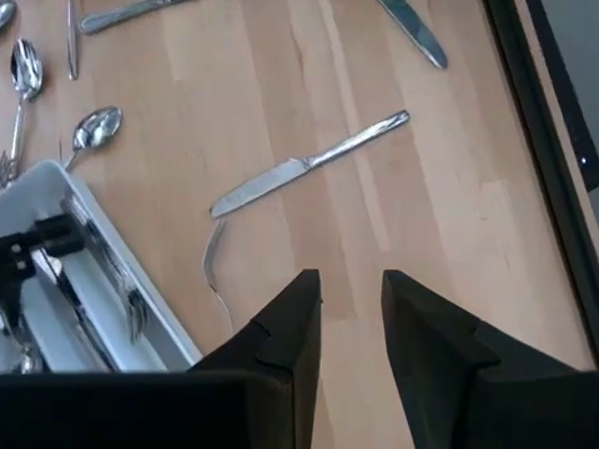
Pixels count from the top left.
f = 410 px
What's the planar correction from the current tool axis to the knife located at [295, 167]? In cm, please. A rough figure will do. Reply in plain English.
To center the knife located at [295, 167] on the tool axis, the gripper moves 3 centimeters left and 4 centimeters down.
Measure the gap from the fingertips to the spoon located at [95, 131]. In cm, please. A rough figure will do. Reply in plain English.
The straight-line distance between the gripper tips and the spoon located at [95, 131] is 44 centimeters.
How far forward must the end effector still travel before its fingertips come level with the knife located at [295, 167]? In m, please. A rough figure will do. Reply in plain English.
Along where the gripper points, the separation between its tips and the knife located at [295, 167] is 0.31 meters.
